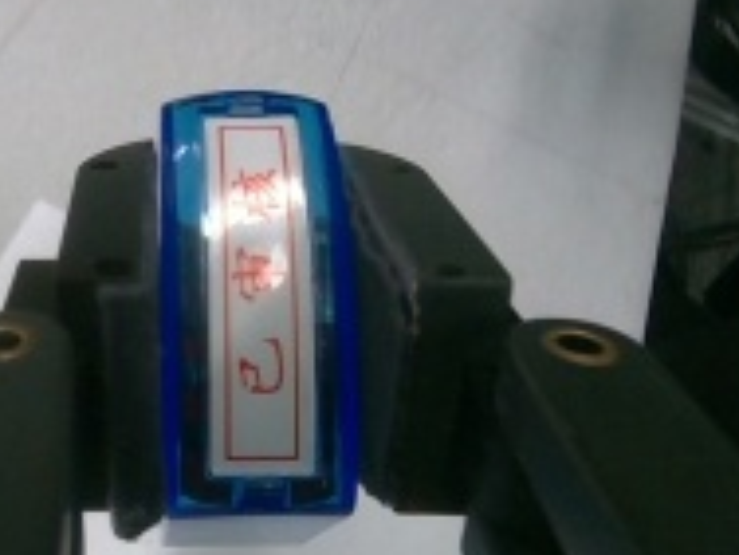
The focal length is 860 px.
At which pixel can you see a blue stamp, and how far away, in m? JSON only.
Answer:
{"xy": [261, 320], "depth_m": 0.083}

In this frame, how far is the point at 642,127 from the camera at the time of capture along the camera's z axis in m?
0.30

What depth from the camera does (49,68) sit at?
231 millimetres

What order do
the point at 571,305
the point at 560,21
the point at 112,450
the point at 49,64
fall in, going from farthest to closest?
1. the point at 560,21
2. the point at 571,305
3. the point at 49,64
4. the point at 112,450

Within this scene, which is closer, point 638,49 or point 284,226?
point 284,226

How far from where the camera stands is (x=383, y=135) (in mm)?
262

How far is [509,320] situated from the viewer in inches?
3.42

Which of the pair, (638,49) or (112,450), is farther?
(638,49)

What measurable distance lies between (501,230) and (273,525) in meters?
0.18

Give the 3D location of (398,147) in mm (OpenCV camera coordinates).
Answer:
(7, -38, 262)

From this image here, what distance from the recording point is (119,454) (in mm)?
82

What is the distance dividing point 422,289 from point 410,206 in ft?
0.06

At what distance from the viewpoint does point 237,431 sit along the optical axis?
84 mm

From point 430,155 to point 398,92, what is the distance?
24mm

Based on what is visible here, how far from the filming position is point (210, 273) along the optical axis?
0.08m

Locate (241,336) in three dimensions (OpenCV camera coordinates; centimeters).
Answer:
(-1.3, 0.6, 8.3)

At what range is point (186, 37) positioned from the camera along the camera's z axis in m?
0.25
